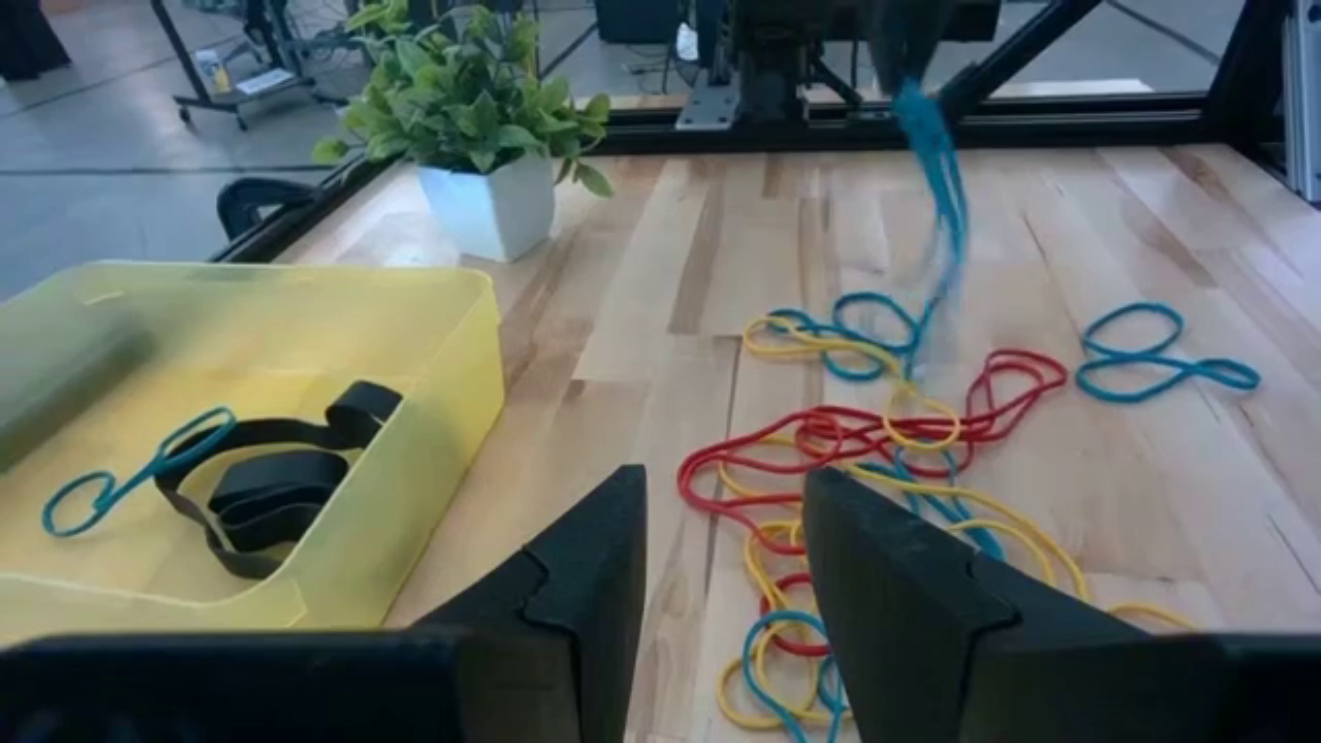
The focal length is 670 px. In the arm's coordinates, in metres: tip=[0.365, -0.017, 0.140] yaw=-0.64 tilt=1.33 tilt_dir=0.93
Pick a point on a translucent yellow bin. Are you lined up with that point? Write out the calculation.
Translucent yellow bin: pixel (139, 341)
Spot straight below the gripper: below the picture
Gap right in the picture ≈ -0.319 m
Gap up in the picture ≈ 0.250 m
Picture right, in the arm's axes = (cos(yaw), sin(yaw)) = (cos(-0.64), sin(-0.64)) = (0.802, -0.597)
Picture up, in the arm's axes = (-sin(yaw), cos(yaw)) = (0.597, 0.802)
Move = gap right * picture right + gap up * picture up = -0.319 * (0.802, -0.597) + 0.250 * (0.597, 0.802) = (-0.107, 0.391) m
Goal = tip + move = (0.365, -0.017) + (-0.107, 0.391) = (0.258, 0.374) m
Length of the move = sqrt((-0.107)^2 + 0.391^2) = 0.405 m
Lined up (within 0.02 m)? 0.405 >= 0.02, so no
